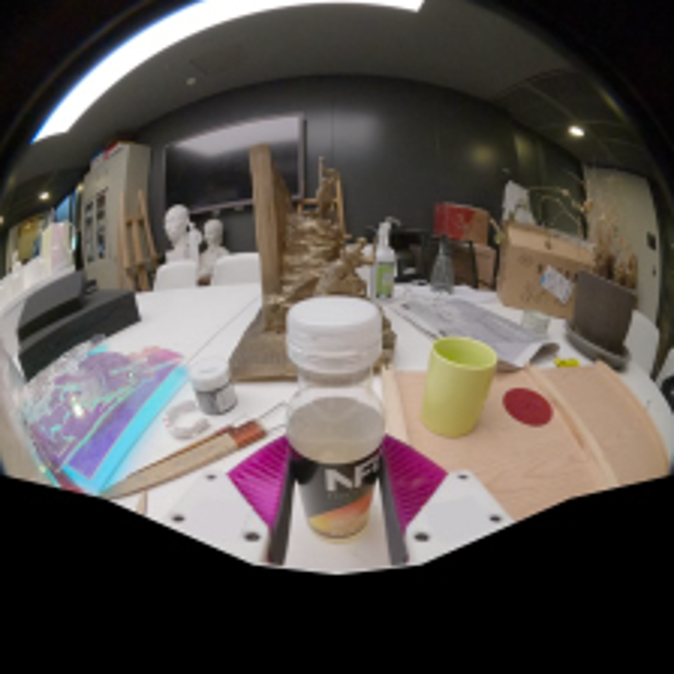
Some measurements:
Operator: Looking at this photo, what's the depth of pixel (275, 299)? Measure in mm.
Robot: 467
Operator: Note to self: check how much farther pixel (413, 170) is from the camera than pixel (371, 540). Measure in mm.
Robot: 1815
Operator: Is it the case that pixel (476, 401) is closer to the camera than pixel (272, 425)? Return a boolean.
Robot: True
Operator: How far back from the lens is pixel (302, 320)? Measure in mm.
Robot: 88
